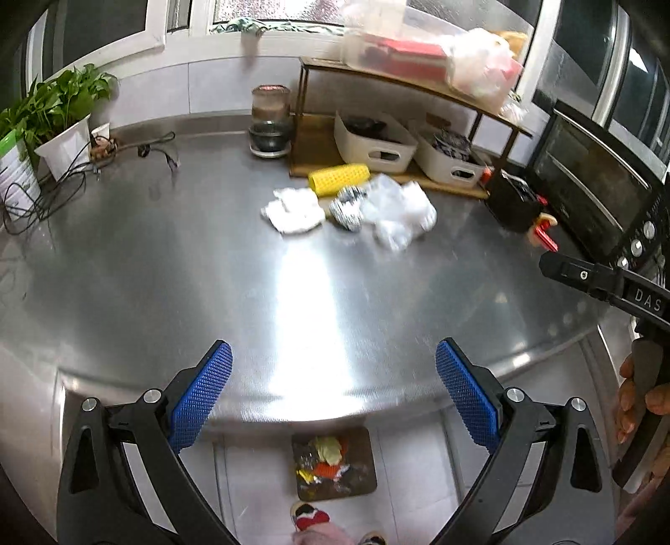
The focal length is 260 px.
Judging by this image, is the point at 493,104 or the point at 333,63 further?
the point at 493,104

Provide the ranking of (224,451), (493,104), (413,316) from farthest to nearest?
(224,451), (493,104), (413,316)

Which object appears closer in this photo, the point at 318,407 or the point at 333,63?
the point at 318,407

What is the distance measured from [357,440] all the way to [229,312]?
54.0 cm

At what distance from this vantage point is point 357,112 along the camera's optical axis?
0.538 metres

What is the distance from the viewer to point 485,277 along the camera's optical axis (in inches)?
13.09

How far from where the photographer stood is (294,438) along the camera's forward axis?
0.560 metres

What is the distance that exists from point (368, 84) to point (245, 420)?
660 millimetres

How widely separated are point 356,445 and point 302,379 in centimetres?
50.6

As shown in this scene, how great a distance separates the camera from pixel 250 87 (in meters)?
0.456

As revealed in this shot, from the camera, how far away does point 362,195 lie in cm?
33.4

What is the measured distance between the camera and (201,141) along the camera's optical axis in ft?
1.527

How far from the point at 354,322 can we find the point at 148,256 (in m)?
0.260

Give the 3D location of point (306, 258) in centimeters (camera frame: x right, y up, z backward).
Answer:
(-3.4, 1.4, -29.8)

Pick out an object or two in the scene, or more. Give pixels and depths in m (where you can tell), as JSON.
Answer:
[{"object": "yellow corn cob", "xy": [339, 178], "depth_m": 0.372}, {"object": "steel counter", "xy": [209, 273], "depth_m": 0.261}, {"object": "foil ball", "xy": [347, 207], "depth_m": 0.328}, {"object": "oven", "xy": [594, 188]}, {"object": "clear plastic bag", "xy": [398, 214]}, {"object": "potted plant", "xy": [63, 125]}]

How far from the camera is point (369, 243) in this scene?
333 mm

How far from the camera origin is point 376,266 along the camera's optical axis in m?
0.309

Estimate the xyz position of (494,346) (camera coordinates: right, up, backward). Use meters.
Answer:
(0.194, -0.092, -0.260)
